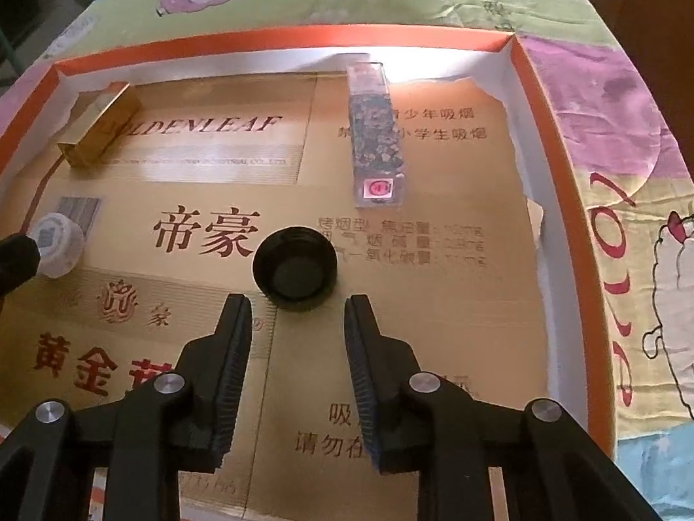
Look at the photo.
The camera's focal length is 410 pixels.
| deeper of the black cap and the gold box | gold box |
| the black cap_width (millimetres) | 30 |
